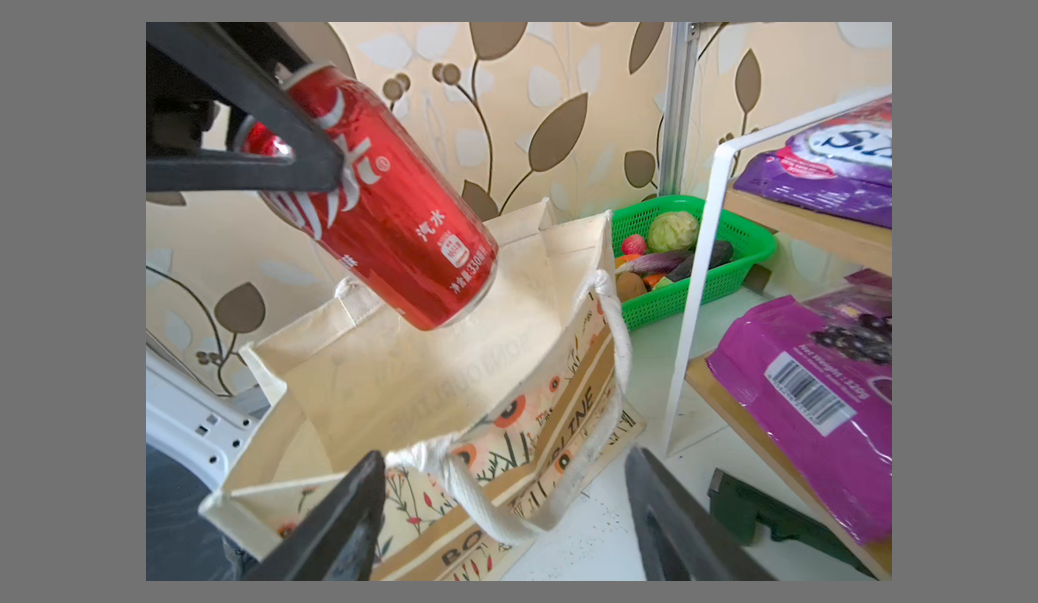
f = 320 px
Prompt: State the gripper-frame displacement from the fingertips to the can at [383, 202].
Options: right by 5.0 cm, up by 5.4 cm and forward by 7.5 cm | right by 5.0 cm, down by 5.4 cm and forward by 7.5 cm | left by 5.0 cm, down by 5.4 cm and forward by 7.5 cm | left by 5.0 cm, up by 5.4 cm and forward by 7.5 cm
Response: left by 5.0 cm, up by 5.4 cm and forward by 7.5 cm

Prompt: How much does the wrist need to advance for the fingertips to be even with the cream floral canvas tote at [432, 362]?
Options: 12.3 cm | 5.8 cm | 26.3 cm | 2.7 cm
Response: 26.3 cm

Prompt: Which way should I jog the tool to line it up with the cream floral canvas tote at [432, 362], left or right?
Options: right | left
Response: left

